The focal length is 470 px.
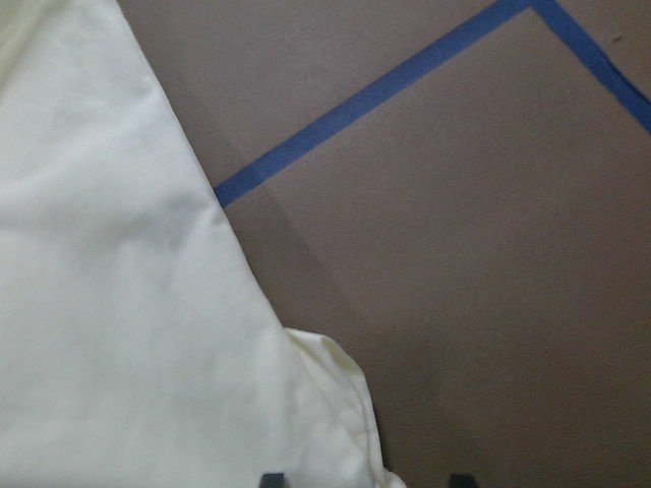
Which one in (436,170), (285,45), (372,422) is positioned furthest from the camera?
(285,45)

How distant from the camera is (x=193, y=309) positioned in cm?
17.8

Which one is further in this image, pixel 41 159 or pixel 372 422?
pixel 41 159

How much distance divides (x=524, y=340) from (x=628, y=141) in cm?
8.5

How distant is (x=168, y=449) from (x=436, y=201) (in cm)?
13.5

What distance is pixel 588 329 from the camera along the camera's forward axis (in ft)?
0.540

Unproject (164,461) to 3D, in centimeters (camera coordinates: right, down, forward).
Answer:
(-5.8, 7.9, 16.9)

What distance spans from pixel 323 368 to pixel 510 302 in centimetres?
7.1

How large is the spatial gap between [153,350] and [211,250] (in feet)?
0.142

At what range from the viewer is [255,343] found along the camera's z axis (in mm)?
171

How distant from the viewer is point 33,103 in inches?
8.02

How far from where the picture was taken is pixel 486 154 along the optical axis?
183 mm

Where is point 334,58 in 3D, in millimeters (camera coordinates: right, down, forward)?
(3, -79, 201)

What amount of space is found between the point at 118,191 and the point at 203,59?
7.0 cm

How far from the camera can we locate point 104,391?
17.6 cm

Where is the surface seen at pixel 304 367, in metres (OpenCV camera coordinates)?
(-0.008, 0.044, 0.167)

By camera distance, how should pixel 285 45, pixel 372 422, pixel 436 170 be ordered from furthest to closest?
pixel 285 45
pixel 436 170
pixel 372 422

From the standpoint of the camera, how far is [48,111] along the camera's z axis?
8.00 inches

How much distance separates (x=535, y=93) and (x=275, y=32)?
0.370 feet

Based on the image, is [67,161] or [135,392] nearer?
[135,392]

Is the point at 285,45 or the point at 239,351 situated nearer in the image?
the point at 239,351

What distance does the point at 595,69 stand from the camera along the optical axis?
0.184 meters

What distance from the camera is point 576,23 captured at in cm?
19.0
